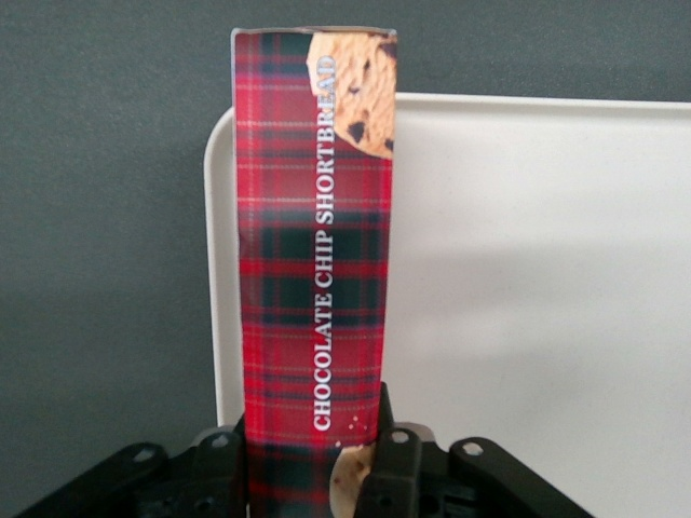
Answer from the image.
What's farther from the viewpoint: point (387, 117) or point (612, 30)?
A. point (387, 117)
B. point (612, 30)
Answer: B
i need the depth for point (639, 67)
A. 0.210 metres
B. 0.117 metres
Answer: A
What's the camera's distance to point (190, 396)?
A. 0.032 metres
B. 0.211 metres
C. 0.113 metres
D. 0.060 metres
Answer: B
